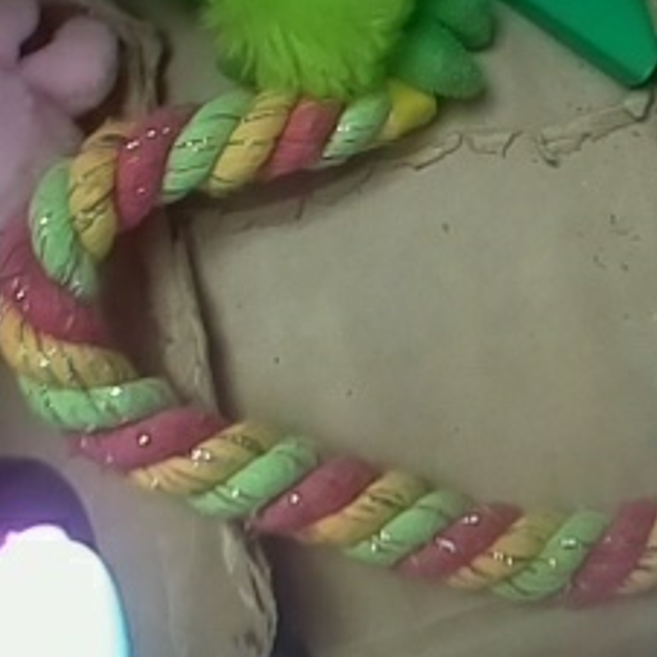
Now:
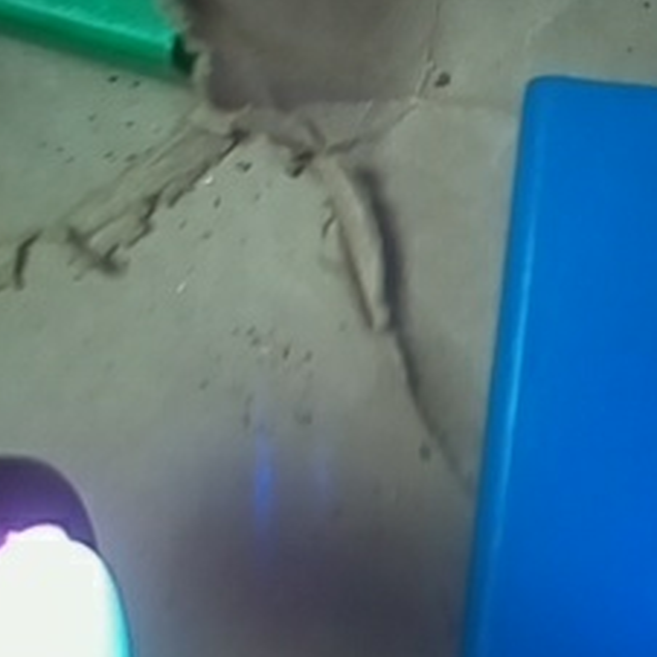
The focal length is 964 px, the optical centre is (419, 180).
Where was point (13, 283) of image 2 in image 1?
[500, 153]
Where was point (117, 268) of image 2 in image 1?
[555, 163]
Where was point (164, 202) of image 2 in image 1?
[590, 138]
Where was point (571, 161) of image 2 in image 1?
out of view
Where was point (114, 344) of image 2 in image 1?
[542, 200]
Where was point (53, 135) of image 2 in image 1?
[542, 84]
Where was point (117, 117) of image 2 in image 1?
[577, 87]
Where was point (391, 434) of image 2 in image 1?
out of view
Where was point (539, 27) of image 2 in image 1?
out of view
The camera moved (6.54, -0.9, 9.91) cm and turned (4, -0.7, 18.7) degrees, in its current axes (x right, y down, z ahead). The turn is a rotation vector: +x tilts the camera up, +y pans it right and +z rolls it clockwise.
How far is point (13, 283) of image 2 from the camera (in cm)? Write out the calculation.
In image 1: (500, 153)
Lens distortion: small
Without the rotation = (500, 153) rotated by (-4, 0.7, -18.7) degrees = (510, 193)
Shift in x = 510 - 13 = 497 px
Pixels from centre = 510 - 419 = 91 px
Depth = (focal length * move right - pixels from centre * move ahead) / shift = (964 * 6.54 - 91 * 9.91) / 497 = (6304.56 - 901.81) / 497 = 5402.75 / 497 = 10.9 cm
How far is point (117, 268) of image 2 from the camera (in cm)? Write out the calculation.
In image 1: (555, 163)
Lens distortion: small
Without the rotation = (555, 163) rotated by (-4, 0.7, -18.7) degrees = (565, 184)
Shift in x = 565 - 117 = 448 px
Pixels from centre = 565 - 419 = 146 px
Depth = (focal length * move right - pixels from centre * move ahead) / shift = (964 * 6.54 - 146 * 9.91) / 448 = (6304.56 - 1446.86) / 448 = 4857.7 / 448 = 10.8 cm
